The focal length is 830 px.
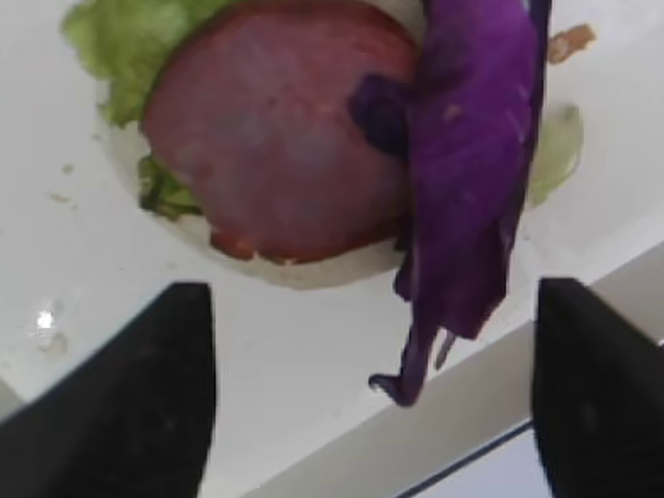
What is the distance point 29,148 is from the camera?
20.3 cm

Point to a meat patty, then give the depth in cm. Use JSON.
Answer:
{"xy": [277, 119], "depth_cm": 16.4}

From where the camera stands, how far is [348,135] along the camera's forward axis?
16.5 cm

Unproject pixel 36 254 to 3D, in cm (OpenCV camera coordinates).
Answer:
(-7.5, 0.1, 21.8)

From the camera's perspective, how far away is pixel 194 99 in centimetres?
16.3

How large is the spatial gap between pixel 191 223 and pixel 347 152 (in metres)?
0.044

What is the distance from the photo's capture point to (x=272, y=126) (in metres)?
0.165

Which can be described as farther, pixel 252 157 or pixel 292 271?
pixel 292 271

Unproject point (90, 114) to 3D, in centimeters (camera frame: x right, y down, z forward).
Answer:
(-5.7, -3.2, 19.9)

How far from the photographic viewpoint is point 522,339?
0.767ft

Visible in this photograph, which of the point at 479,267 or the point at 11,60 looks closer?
the point at 479,267

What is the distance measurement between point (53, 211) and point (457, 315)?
0.346ft

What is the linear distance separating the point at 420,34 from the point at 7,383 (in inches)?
5.75

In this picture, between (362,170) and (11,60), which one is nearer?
(362,170)

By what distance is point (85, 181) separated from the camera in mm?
208

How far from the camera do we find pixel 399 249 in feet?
0.639

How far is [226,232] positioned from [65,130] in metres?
0.051

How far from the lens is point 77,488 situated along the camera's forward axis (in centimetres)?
7.4
